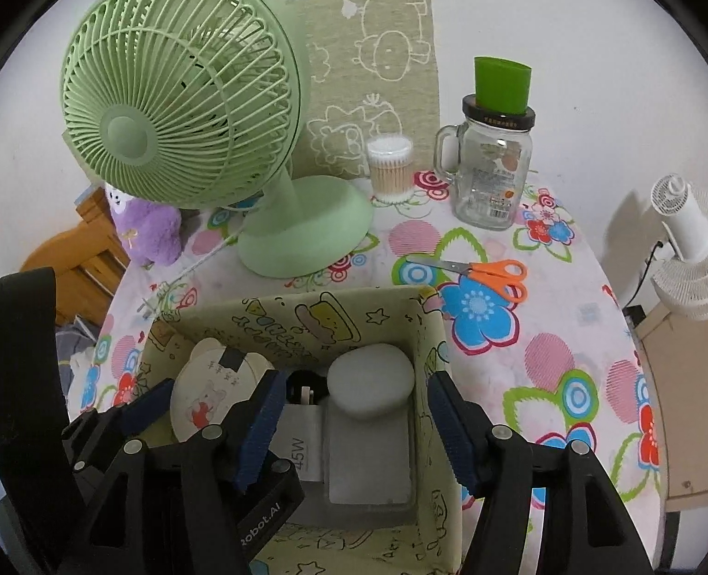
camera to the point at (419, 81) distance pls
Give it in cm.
28.3 cm
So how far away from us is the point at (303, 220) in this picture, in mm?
317 mm
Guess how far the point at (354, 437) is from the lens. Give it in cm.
16.2 cm
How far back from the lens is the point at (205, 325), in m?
0.180 m
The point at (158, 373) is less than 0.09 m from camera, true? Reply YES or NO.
NO
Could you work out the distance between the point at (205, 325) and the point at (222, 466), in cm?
14.0 cm
